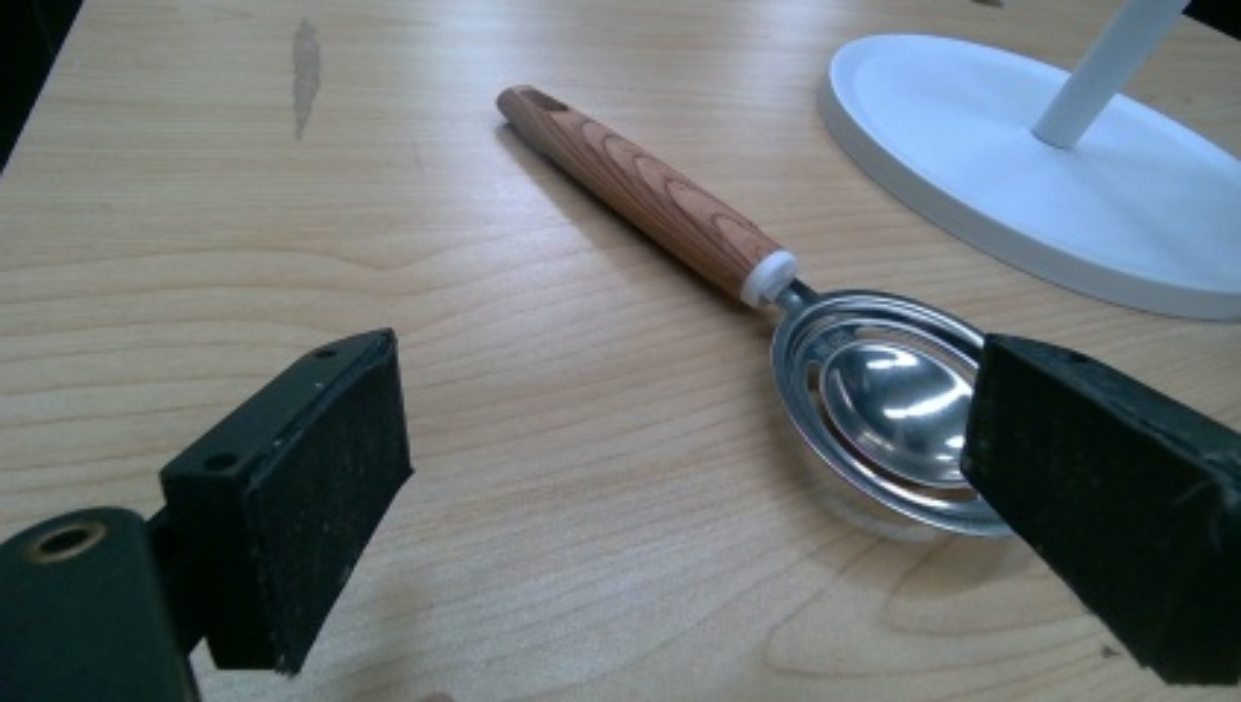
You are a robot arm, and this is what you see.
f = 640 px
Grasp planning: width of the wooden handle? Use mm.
~19 mm

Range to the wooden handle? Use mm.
~183 mm

